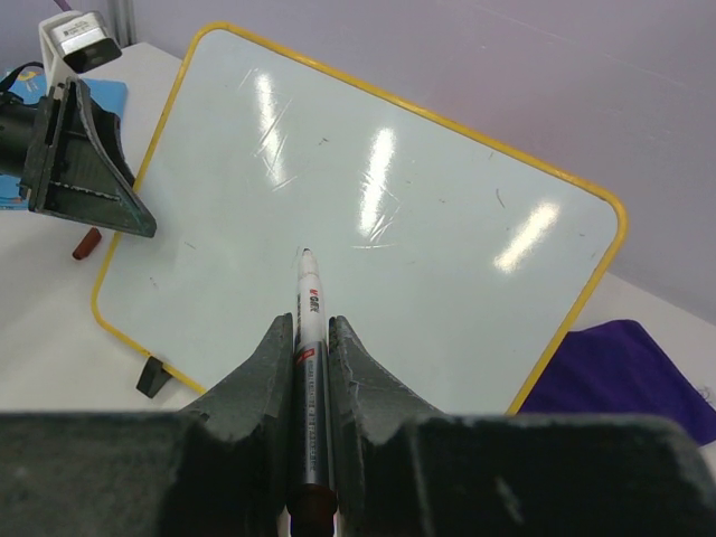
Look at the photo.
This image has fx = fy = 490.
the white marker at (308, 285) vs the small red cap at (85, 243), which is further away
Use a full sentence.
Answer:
Seen from the camera, of the white marker at (308, 285) and the small red cap at (85, 243) the further one is the small red cap.
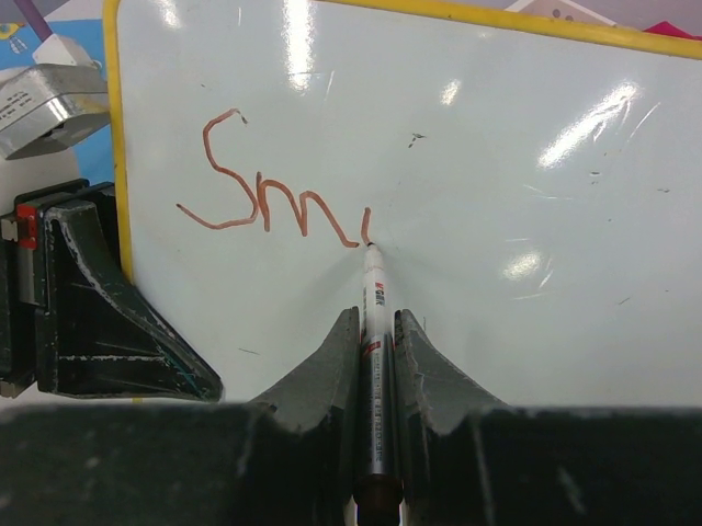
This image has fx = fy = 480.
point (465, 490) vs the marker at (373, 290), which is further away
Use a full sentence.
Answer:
Seen from the camera, of point (465, 490) and the marker at (373, 290) the further one is the marker at (373, 290).
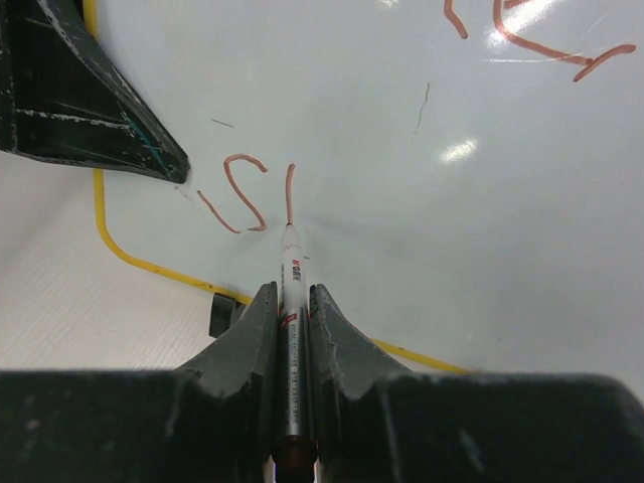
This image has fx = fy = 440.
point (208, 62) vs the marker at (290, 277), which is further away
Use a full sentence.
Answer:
Seen from the camera, of point (208, 62) and the marker at (290, 277) the further one is point (208, 62).
